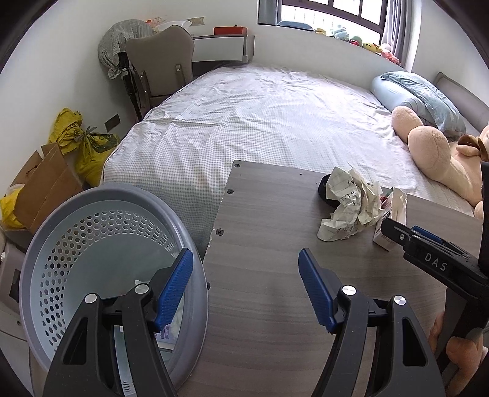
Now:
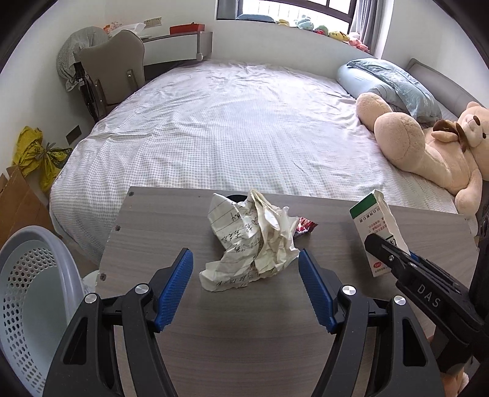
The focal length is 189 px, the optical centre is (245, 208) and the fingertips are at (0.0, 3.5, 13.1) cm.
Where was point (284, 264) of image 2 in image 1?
[375, 219]
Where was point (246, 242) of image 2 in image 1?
[357, 200]
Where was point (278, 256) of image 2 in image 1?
[373, 213]
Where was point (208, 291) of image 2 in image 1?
[323, 241]
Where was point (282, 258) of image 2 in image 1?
[376, 214]
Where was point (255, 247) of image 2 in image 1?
[360, 206]
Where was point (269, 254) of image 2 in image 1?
[366, 213]
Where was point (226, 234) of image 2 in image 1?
[344, 194]
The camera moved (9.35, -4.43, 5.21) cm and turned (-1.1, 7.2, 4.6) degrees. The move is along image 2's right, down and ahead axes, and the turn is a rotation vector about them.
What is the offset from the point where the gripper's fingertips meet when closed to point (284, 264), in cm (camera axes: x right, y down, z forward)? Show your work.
Match in image 1: (375, 219)
Lens distortion: too large to triangulate
Depth by eye: about 13.4 cm
Right of the camera: about 3.0 cm
Down from the camera: about 4.1 cm
From the fingertips = (right, down, depth) - fingertips = (3.0, 4.1, 13.4) - (0.0, 3.5, 13.1) = (3.0, 0.6, 0.3) cm
Between the fingers? maybe
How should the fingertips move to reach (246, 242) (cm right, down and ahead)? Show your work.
Match in image 1: (357, 200)
Lens distortion: too large to triangulate
Depth by eye: about 13.3 cm
Right of the camera = (x - centre x) * depth / focal length = (246 - 245) * 13.3 / 189 = 0.1 cm
Down from the camera = (y - centre y) * depth / focal length = (242 - 208) * 13.3 / 189 = 2.4 cm
From the fingertips = (right, down, depth) - fingertips = (0.1, 2.4, 13.3) - (0.0, 3.5, 13.1) = (0.1, -1.1, 0.2) cm
Between the fingers? maybe
